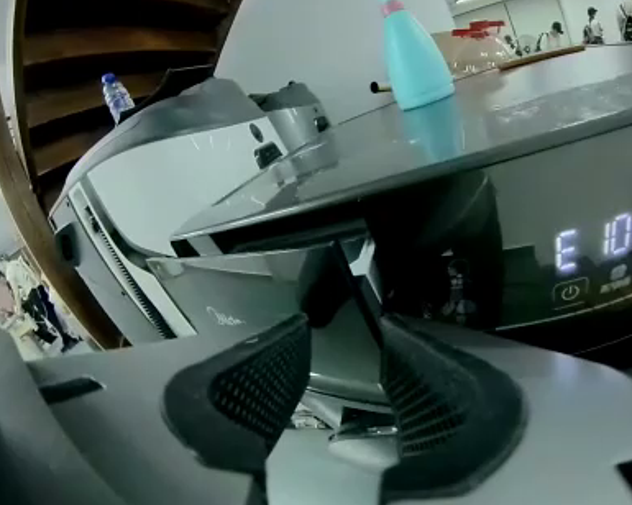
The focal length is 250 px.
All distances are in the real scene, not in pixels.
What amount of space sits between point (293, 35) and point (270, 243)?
5.403ft

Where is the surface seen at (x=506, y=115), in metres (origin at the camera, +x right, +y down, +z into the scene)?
(0.104, -0.070, 0.096)

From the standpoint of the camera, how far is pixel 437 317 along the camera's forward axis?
12.8 cm

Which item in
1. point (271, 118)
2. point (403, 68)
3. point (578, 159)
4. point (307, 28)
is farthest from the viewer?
point (307, 28)

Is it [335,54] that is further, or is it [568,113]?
[335,54]

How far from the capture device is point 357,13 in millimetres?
982

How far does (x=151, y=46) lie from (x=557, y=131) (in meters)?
1.648

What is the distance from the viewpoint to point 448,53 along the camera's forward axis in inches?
34.36

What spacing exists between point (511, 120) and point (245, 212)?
160 mm

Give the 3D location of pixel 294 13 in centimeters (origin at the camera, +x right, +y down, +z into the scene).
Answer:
(-18.3, -140.6, 105.2)

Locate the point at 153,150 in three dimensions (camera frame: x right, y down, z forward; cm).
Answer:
(-30.6, -17.1, 39.5)

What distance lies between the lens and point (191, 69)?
1.560 ft

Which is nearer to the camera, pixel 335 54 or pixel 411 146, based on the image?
pixel 411 146

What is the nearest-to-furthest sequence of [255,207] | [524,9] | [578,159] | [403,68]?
[578,159] → [255,207] → [403,68] → [524,9]

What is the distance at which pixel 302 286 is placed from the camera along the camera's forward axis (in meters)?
0.114

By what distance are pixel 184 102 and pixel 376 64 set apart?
4.065 ft

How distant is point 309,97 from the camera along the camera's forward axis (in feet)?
3.614

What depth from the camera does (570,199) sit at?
6.6cm

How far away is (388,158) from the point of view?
4.87 inches

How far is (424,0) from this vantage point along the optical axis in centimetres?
85.6

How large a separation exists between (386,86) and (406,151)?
0.659 meters

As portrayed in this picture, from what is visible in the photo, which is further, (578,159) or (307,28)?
(307,28)

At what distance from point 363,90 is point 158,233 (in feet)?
4.516
